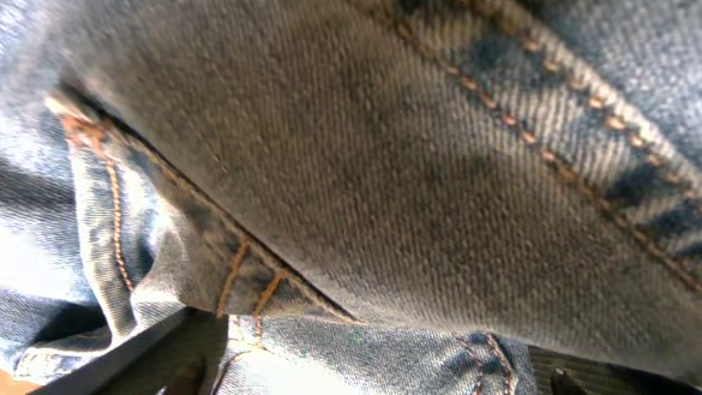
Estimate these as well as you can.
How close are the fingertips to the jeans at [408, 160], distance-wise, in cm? Looks like 5.6 cm.
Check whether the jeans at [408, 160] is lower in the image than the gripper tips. No.
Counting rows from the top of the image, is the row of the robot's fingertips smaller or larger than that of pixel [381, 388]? The row number is smaller for the robot's fingertips.
